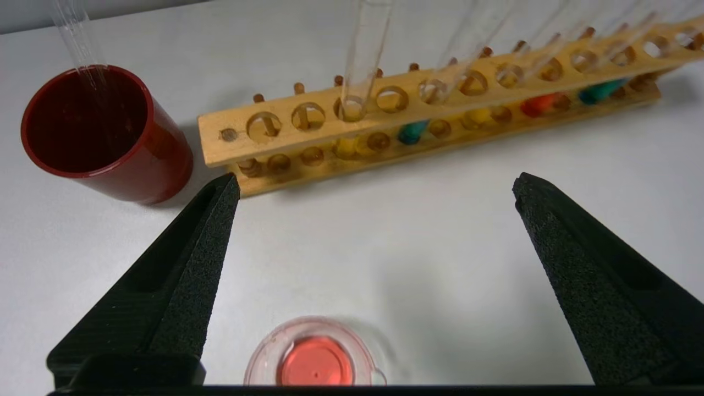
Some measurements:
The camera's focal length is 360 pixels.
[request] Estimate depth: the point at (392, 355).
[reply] 0.278 m
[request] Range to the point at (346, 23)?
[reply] 0.374 m
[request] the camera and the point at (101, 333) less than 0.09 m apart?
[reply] yes
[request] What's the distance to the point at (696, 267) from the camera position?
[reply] 0.309 m
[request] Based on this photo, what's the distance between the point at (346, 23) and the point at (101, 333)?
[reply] 0.375 m
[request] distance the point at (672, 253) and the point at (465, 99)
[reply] 0.245 m
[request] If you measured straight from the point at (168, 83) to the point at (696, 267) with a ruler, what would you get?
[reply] 0.513 m
